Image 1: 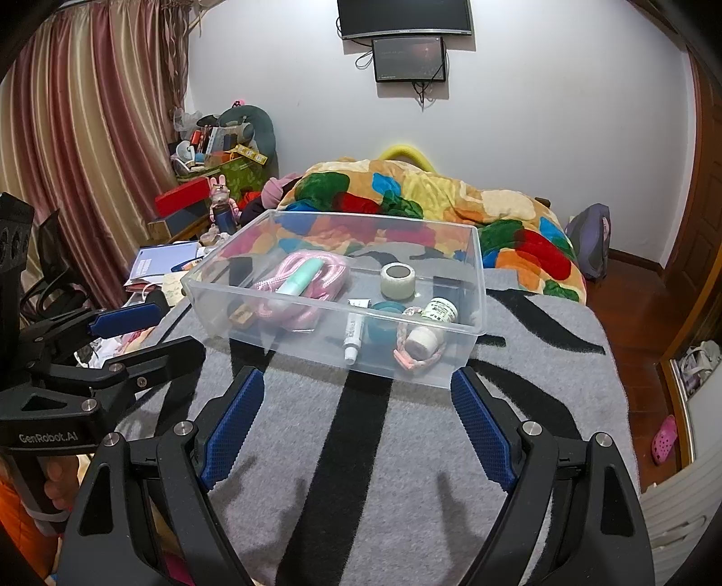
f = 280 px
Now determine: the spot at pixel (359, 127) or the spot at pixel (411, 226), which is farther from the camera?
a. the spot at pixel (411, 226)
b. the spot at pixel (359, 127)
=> b
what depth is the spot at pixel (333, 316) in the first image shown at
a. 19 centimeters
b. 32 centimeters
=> a
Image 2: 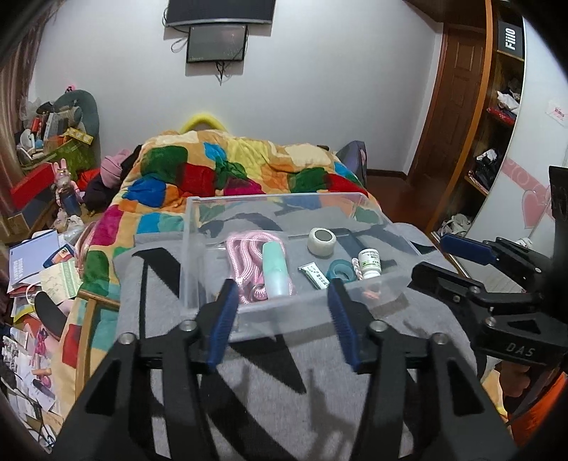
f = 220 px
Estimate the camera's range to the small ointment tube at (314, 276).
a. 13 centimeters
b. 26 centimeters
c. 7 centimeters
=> b
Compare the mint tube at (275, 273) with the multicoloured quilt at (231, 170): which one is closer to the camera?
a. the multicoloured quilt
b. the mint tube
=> b
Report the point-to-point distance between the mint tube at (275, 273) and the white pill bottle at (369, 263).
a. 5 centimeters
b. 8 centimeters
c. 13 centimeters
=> c
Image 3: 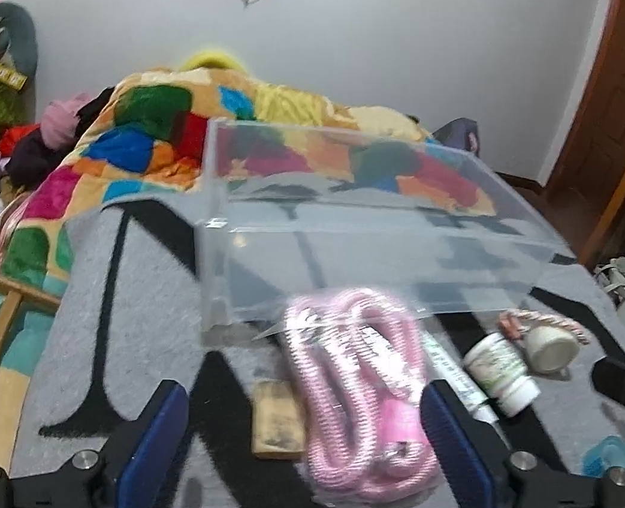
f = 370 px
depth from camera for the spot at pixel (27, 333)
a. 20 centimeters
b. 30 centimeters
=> b
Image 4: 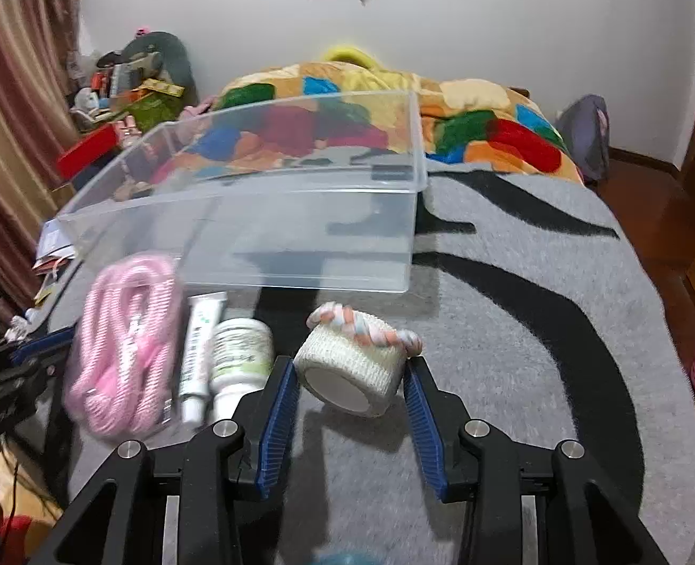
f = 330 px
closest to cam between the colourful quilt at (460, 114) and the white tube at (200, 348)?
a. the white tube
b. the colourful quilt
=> a
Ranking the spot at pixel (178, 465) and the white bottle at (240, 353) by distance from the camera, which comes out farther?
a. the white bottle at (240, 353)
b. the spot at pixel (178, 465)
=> a
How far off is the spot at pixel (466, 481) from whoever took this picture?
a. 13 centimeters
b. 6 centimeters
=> b
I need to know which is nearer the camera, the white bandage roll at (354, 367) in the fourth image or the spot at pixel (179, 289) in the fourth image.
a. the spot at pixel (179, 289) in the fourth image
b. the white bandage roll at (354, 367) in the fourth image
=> b
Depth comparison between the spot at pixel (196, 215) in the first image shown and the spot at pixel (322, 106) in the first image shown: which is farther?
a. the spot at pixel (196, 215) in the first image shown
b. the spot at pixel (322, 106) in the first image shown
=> b
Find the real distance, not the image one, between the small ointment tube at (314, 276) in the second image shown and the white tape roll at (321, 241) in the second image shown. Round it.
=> 5 centimeters.
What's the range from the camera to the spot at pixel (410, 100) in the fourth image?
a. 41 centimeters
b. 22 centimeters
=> b
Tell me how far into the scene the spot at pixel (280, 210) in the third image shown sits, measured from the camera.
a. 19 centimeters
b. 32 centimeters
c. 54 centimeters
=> b
